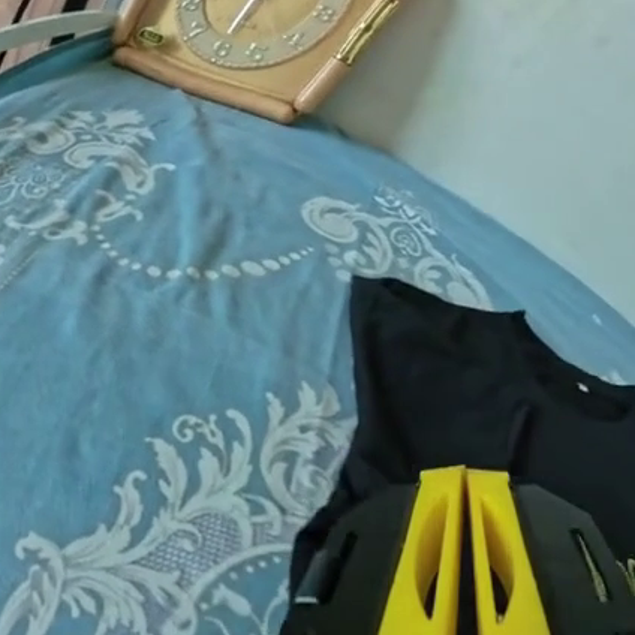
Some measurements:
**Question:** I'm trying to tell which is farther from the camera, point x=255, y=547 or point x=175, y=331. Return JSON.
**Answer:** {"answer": "point x=175, y=331"}

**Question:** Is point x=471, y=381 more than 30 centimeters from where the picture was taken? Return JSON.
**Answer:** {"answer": true}

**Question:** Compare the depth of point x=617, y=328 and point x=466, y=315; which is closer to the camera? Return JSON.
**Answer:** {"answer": "point x=466, y=315"}

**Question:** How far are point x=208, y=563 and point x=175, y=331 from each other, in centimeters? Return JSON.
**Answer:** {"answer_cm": 20.7}

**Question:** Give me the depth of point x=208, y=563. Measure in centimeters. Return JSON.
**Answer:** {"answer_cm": 23.9}

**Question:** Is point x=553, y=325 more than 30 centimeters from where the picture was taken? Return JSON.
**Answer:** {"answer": true}

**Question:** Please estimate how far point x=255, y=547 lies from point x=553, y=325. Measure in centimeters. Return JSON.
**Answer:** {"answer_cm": 68.5}

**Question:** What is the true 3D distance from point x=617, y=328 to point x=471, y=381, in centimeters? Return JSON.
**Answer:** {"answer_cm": 72.8}

